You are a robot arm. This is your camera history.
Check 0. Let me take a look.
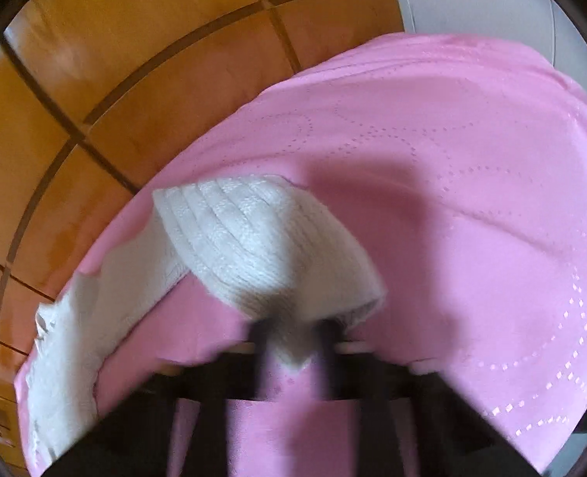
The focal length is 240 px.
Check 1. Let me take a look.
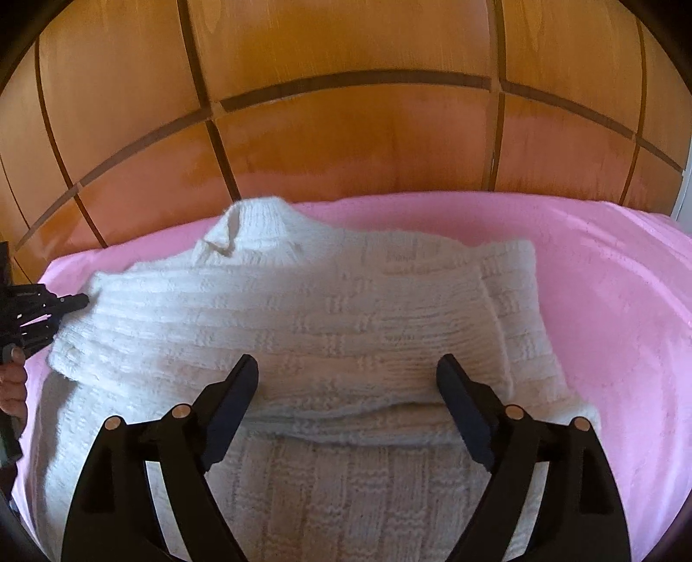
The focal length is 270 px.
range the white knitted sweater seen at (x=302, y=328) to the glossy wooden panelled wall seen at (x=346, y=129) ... 0.262 m
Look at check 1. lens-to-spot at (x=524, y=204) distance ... 0.296 m
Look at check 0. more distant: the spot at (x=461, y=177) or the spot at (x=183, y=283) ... The spot at (x=183, y=283)
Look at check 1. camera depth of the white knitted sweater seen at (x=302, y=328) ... 0.160 m
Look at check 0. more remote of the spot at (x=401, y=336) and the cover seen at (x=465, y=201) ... The cover seen at (x=465, y=201)
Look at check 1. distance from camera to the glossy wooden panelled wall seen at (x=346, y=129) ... 0.294 m
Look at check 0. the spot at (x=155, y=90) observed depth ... 0.288 m
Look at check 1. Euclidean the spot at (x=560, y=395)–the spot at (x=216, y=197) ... 0.450 m
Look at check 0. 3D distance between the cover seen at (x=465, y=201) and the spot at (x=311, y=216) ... 0.102 m
